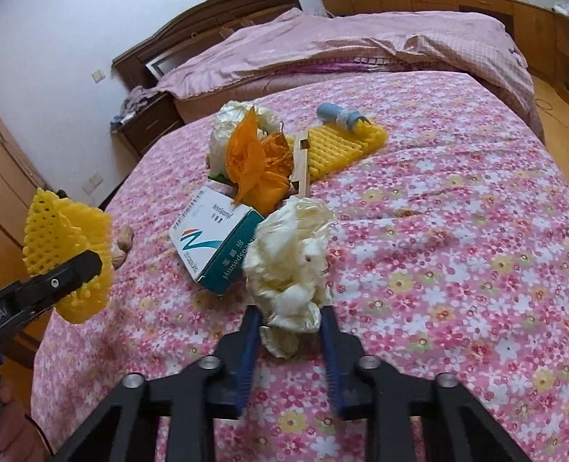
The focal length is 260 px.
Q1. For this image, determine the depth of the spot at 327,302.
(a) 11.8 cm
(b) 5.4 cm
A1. (a)

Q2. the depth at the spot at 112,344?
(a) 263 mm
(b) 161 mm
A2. (b)

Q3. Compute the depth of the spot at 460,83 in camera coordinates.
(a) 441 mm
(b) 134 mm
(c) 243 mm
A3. (c)

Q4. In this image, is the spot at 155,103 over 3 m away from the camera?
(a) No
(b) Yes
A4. (a)

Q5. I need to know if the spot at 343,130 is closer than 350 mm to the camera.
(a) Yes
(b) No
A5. (a)

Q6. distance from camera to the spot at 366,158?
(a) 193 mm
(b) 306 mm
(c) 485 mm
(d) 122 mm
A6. (a)

